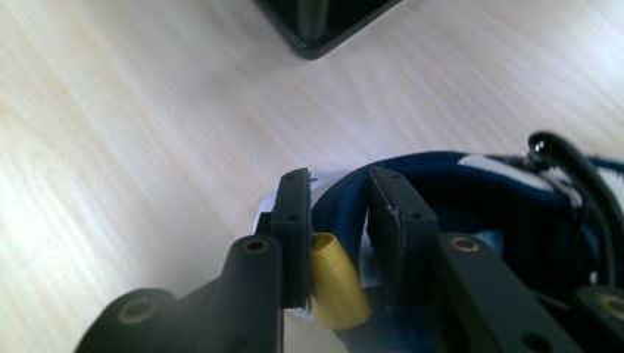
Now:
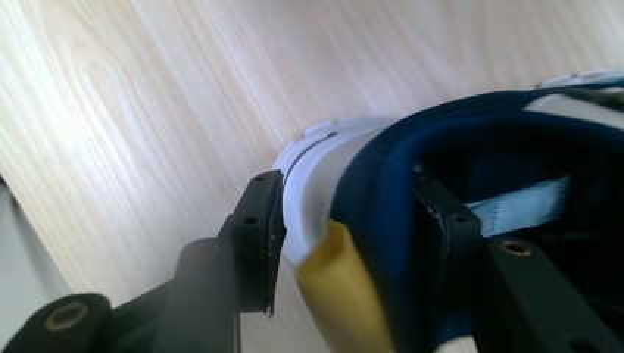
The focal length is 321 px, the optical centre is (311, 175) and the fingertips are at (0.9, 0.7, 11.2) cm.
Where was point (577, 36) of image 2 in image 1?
[471, 105]
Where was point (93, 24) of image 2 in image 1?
[50, 137]
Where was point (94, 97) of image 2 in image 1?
[52, 199]
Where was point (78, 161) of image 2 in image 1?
[37, 261]
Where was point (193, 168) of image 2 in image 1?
[148, 248]
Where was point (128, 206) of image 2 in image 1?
[88, 297]
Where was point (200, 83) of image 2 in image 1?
[150, 170]
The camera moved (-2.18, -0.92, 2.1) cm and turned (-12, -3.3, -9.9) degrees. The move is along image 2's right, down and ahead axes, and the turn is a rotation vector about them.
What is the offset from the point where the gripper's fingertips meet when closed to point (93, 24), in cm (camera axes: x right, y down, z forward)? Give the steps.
In image 1: (50, 137)
Lens distortion: small, but the shift is too small to rely on once the turn is undone
Estimated depth ≈ 16.6 cm
Right of the camera ≈ -11.4 cm
Down from the camera ≈ -7.9 cm
Offset = (right, down, depth) - fingertips = (-11.4, -7.9, 16.6) - (0.9, 0.7, 11.2) = (-12.3, -8.6, 5.4) cm
Between the fingers? no
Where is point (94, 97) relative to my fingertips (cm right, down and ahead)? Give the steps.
In image 1: (52, 199)
Lens distortion: small, but the shift is too small to rely on once the turn is undone
Estimated depth ≈ 16.8 cm
Right of the camera = (x - centre x) × depth / focal length = (94 - 311) × 16.8 / 321 = -11.4 cm
Down from the camera = (y - centre y) × depth / focal length = (97 - 175) × 16.8 / 321 = -4.1 cm
Offset = (right, down, depth) - fingertips = (-11.4, -4.1, 16.8) - (0.9, 0.7, 11.2) = (-12.3, -4.8, 5.6) cm
Between the fingers? no
